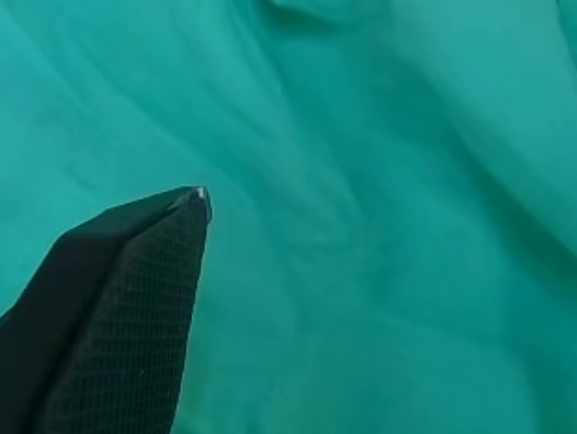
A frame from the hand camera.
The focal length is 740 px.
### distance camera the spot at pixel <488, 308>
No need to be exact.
6 inches, roughly.

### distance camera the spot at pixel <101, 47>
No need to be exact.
9 inches, roughly.

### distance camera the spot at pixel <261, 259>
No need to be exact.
7 inches, roughly.

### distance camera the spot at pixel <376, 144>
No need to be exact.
7 inches, roughly.

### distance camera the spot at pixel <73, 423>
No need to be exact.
3 inches, roughly.

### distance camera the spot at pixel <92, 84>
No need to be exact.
8 inches, roughly.

